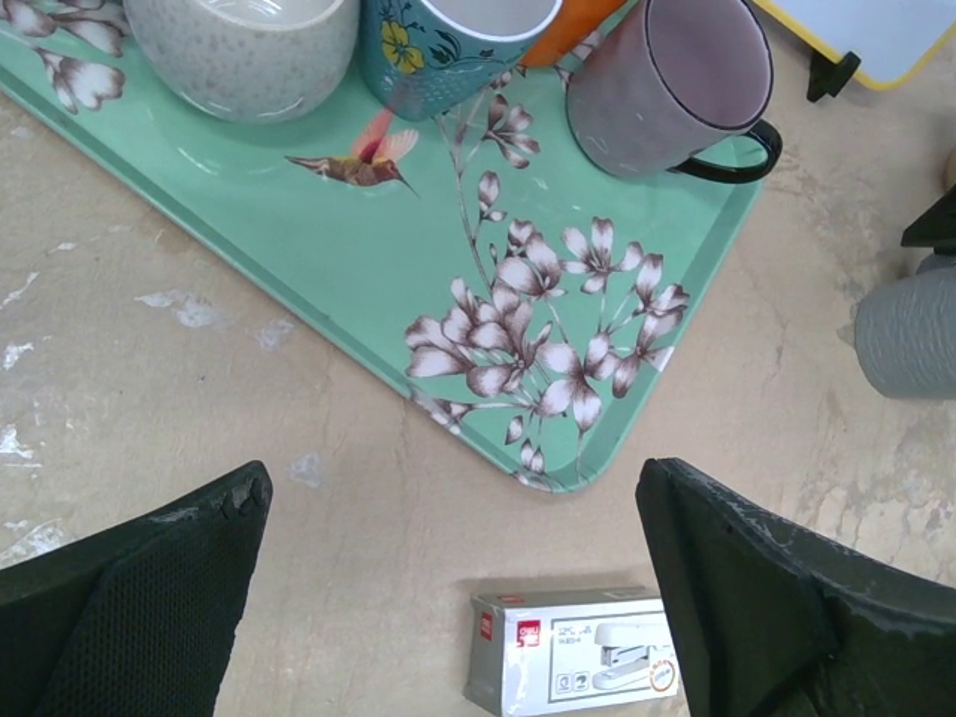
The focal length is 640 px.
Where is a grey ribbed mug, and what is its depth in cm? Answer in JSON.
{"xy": [950, 324], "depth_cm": 43.3}
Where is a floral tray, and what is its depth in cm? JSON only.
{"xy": [502, 272], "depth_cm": 36.8}
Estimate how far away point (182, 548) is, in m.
0.107
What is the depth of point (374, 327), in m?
0.334
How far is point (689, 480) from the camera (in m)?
0.132
